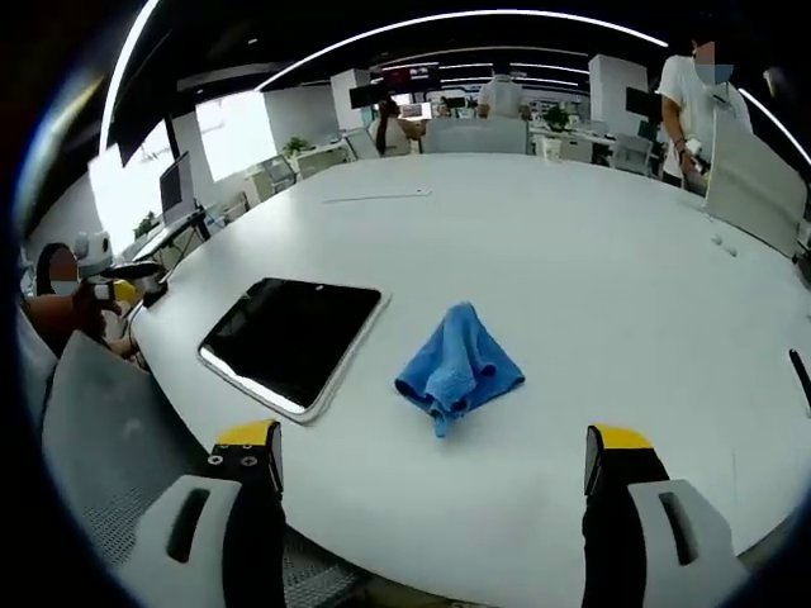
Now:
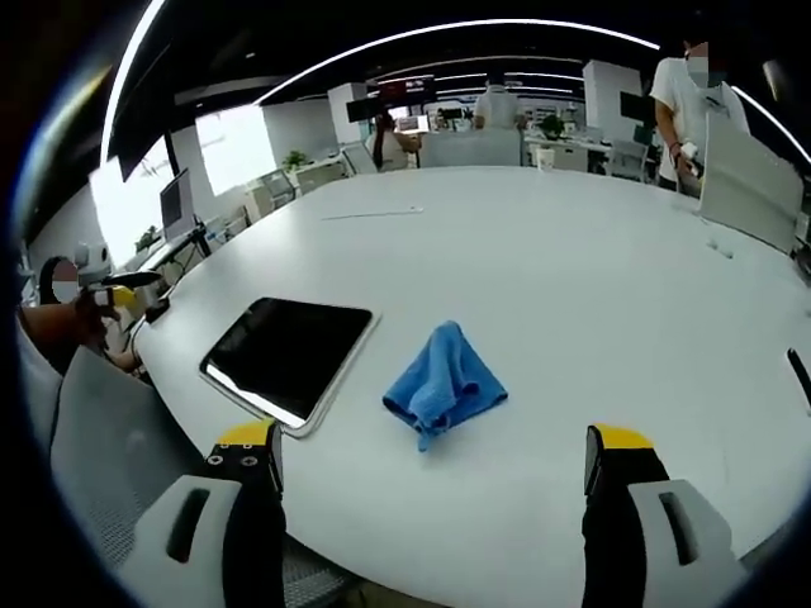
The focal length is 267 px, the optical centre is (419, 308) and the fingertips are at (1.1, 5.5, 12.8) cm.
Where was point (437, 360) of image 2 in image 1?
[453, 340]
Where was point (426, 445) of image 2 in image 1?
[444, 430]
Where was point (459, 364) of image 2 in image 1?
[476, 345]
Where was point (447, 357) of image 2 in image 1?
[464, 338]
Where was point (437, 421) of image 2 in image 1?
[457, 403]
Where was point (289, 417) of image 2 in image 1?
[291, 405]
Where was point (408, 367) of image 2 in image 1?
[422, 348]
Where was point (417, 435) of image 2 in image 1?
[432, 420]
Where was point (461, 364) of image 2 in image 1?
[478, 345]
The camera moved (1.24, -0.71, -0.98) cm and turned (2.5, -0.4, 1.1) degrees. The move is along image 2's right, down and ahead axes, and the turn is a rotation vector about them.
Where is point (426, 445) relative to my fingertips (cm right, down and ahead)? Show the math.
Same point in image 1: (444, 430)
Lens distortion: small
With the camera's turn undone = (444, 430) rotated by (-2.5, 0.4, -1.1) degrees = (449, 444)
Disparity in x = 449 - 426 = 23 px
Pixels from centre = 449 - 419 = 30 px
Depth = (focal length * move right - pixels from centre * move ahead) / disparity = (267 * 1.24 - 30 * (-0.98)) / 23 = (331.08 - (-29.4)) / 23 = 360.48 / 23 = 15.7 cm
Right of the camera ~ 0.4 cm
Down from the camera ~ 8.9 cm
Offset = (right, down, depth) - fingertips = (0.4, 8.9, 15.7) - (1.1, 5.5, 12.8) = (-0.7, 3.4, 2.9) cm
If I closed now, would that point be between the fingertips? no
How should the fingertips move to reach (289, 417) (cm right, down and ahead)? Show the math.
Same point in image 1: (291, 405)
Lens distortion: too large to triangulate
Estimated depth ~ 19.6 cm
Right of the camera ~ -11.2 cm
Down from the camera ~ 9.4 cm
Offset = (right, down, depth) - fingertips = (-11.2, 9.4, 19.6) - (1.1, 5.5, 12.8) = (-12.3, 3.9, 6.8) cm
If I closed now, would that point be between the fingertips? no
